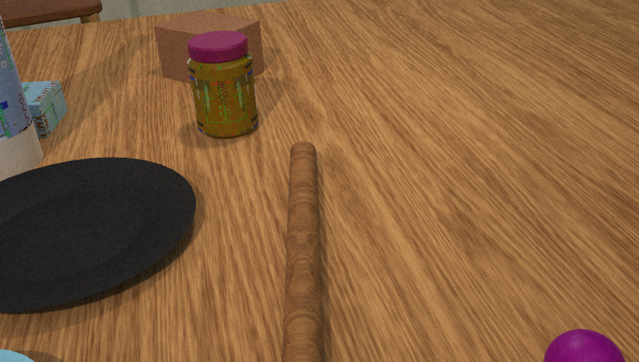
What's the z-distance of the point at <126, 215> from the camera? Measure in cm. Return JSON.
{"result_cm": 53.5}
the plate @ <86, 228> or the jar @ <222, 84> nearer to camera
Return JSON.
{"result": "plate"}
Give me the depth of the point at <61, 294>. Measure in cm. Return JSON.
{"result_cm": 43.7}
From the camera's point of view, how much farther is the point at <93, 57> than the point at <613, 70>? Measure in cm. Return JSON.
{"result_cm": 13.3}
